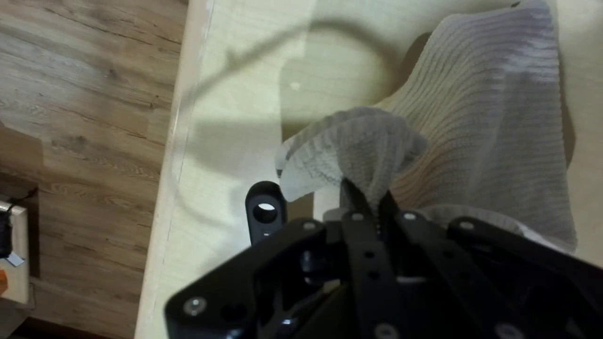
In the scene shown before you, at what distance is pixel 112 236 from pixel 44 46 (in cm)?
73.5

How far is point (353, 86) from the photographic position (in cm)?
30.1

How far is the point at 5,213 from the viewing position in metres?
1.207

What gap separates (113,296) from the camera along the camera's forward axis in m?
1.568

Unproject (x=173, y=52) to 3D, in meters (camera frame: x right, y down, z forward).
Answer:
(-0.398, -0.363, 1.058)

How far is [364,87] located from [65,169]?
1.346 m

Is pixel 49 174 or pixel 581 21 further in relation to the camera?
pixel 49 174

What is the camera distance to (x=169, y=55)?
106.3 cm

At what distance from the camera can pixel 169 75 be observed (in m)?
1.092

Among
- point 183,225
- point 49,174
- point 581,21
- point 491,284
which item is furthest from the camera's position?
point 49,174

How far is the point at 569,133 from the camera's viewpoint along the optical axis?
30.8 centimetres

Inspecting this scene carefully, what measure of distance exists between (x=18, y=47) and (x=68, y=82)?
0.545ft

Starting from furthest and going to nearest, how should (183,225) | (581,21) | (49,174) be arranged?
(49,174), (183,225), (581,21)

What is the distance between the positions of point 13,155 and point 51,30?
508mm

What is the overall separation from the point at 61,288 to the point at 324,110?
5.811ft

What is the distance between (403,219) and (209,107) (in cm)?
23.9

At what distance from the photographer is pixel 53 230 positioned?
140.7cm

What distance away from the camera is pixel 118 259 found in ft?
4.802

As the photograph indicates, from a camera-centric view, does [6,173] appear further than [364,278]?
Yes

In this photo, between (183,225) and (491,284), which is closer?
(491,284)

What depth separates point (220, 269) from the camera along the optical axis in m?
0.099

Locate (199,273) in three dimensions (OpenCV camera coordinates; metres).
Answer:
(-0.125, 0.124, 0.415)

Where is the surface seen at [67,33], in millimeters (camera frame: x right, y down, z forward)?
(-721, -417, 1054)
